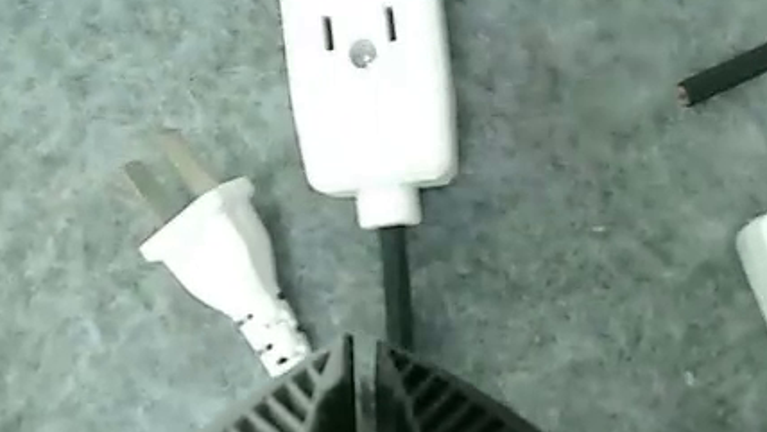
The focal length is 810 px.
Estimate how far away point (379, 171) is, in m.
0.14
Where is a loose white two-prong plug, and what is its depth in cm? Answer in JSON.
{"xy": [217, 241], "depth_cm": 14.5}
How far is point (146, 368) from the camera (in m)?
0.15
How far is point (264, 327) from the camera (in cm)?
14.8
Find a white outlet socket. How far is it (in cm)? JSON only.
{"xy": [362, 52], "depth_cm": 14.2}
